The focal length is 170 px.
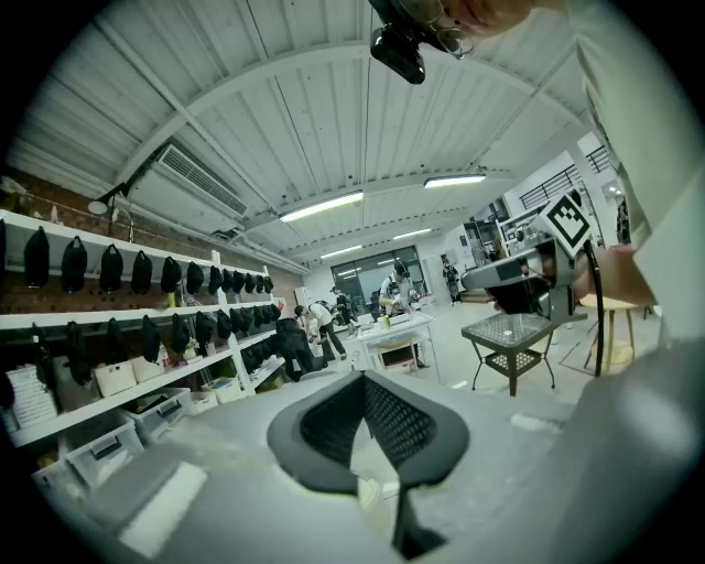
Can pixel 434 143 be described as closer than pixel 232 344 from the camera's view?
No

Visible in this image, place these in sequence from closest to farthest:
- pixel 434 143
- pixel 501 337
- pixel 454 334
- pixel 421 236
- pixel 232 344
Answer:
pixel 501 337, pixel 232 344, pixel 434 143, pixel 454 334, pixel 421 236

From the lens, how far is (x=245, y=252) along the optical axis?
8.279ft

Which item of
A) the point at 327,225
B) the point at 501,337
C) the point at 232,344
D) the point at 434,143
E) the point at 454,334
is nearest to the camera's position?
the point at 501,337

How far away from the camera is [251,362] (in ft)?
4.58

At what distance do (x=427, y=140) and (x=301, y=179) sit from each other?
1.67 meters

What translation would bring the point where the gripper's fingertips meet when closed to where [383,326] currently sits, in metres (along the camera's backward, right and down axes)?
(-1.588, 0.301, 0.377)

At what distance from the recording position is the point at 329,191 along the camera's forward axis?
229.3cm

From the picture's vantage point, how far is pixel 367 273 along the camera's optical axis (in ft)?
15.58

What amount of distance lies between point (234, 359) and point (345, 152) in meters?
2.47

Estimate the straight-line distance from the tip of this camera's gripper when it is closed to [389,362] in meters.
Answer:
1.74

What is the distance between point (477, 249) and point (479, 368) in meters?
5.53

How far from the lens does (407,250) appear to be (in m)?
4.78

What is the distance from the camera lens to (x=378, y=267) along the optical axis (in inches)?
186.79

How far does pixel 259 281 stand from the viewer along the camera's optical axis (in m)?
1.98

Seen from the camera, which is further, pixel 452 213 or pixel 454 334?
pixel 452 213

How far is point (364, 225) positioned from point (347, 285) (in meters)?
1.78

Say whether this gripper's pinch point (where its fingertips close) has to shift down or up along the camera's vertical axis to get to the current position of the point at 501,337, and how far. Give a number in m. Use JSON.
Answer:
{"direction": "down", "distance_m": 0.300}

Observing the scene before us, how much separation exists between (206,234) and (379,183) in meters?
2.56

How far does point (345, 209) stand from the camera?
2943mm

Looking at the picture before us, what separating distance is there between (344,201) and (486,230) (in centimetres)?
595.0

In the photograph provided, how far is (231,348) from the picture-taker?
127.9 centimetres

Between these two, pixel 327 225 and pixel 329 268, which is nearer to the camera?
pixel 327 225

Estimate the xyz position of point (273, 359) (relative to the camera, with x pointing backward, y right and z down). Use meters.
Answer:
(-2.016, -1.087, 1.003)

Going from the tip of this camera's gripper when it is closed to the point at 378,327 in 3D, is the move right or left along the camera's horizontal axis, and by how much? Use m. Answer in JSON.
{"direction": "right", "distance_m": 0.256}

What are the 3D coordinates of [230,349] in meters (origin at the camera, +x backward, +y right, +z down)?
(-1.260, -1.125, 0.586)

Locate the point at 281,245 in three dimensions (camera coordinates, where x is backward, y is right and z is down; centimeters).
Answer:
(-365.9, -170.4, -94.8)
